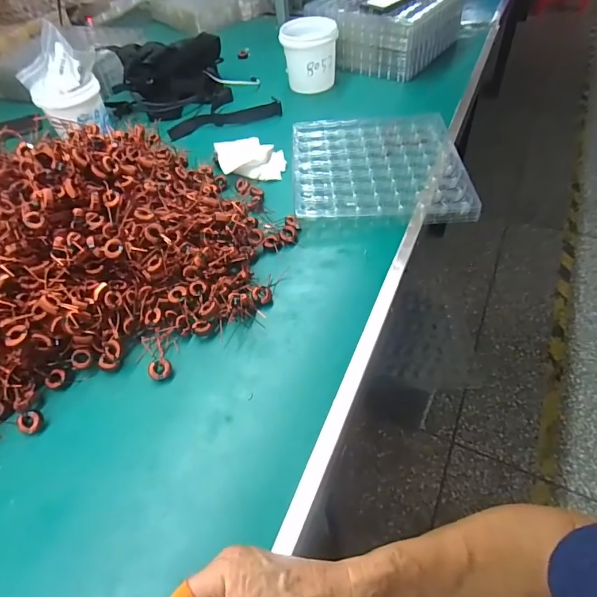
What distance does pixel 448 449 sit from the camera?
1119 millimetres

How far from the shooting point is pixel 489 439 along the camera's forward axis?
113.2 cm

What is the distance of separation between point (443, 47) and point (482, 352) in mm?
861

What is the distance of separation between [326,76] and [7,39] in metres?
1.063

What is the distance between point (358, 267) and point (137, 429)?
1.170 feet

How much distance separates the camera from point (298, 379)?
1.637 ft

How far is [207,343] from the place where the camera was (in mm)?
546

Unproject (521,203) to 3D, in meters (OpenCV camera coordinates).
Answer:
(0.839, -0.358, 1.566)

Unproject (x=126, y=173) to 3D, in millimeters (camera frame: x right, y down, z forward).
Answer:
(-241, -175, 583)

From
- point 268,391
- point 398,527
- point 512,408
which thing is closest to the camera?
point 268,391

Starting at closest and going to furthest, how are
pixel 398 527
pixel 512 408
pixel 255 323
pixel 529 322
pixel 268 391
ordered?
pixel 268 391
pixel 255 323
pixel 398 527
pixel 512 408
pixel 529 322

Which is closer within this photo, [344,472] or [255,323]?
[255,323]

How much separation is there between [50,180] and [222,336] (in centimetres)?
30.8

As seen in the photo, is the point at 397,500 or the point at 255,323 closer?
the point at 255,323

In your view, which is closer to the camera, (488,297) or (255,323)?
(255,323)

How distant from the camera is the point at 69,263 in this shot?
1.687 feet

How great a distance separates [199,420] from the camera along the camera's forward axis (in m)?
0.476

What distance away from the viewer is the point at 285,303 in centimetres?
57.7

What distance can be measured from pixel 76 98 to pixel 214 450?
0.766m

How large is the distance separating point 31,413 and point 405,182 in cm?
62.1

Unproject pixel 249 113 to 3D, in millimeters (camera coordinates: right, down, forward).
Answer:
(-107, -405, 912)

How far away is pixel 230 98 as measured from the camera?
98.2 centimetres

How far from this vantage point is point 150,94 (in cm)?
93.6
